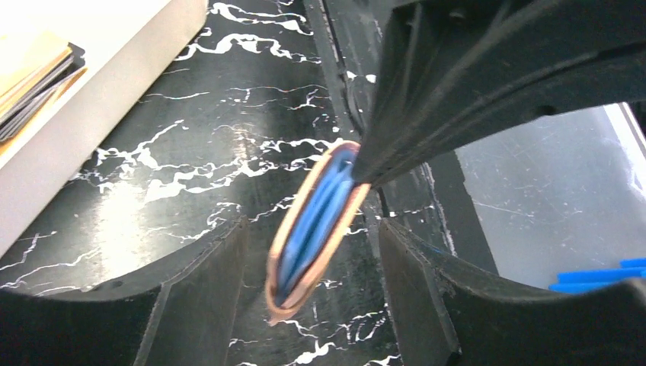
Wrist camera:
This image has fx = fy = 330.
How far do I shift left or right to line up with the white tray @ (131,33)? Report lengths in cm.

Left by 12.6 cm

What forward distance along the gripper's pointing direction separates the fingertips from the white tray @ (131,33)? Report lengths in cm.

14.2 cm

